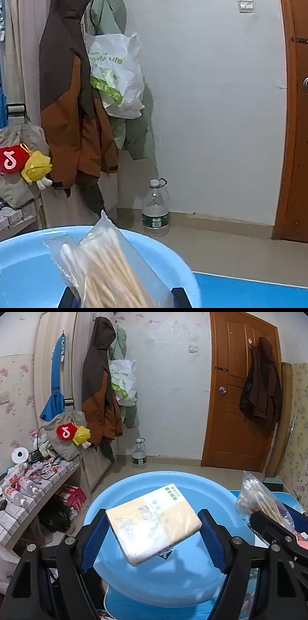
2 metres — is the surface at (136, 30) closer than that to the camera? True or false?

True

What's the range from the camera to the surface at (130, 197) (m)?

Roughly 1.704 metres

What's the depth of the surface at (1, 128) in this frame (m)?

Roughly 0.861 metres

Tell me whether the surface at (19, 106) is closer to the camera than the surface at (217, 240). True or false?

True

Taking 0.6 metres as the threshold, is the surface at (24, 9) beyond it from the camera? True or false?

True

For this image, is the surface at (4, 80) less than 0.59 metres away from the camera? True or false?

False

